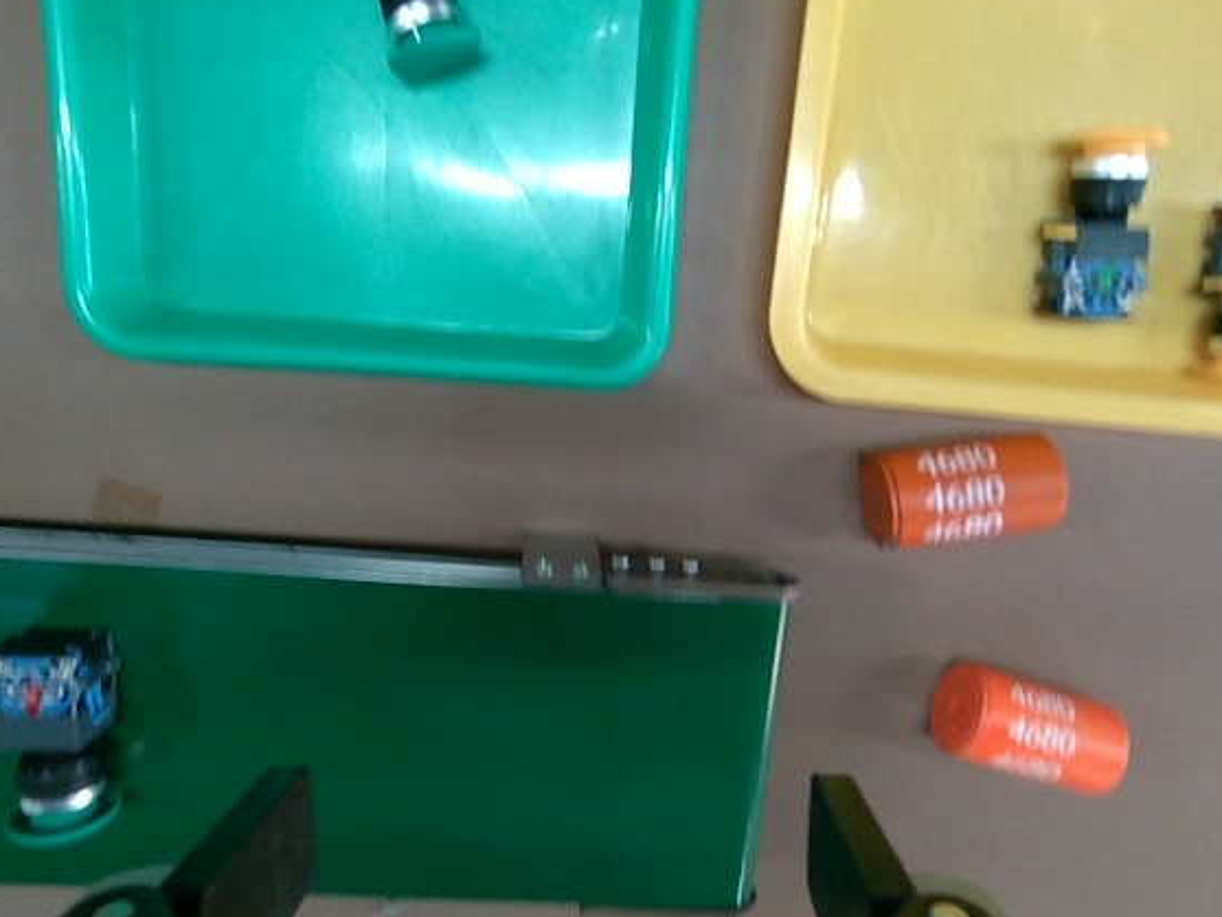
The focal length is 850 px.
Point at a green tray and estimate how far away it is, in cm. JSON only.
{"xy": [279, 207], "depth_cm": 36.7}
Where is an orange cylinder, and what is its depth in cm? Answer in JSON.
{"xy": [1005, 722], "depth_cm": 40.1}
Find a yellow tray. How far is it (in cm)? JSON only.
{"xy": [953, 75], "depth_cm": 36.6}
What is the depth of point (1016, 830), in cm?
46.3
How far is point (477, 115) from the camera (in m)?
0.362
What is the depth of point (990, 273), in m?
0.388
